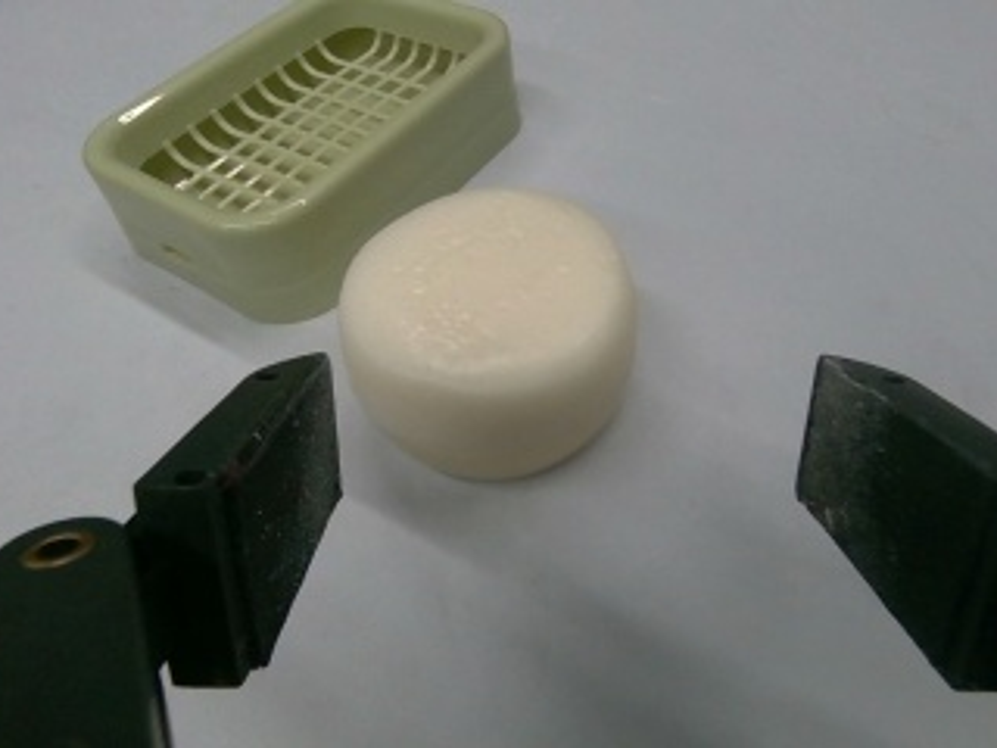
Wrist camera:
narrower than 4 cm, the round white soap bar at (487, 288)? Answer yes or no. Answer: No.
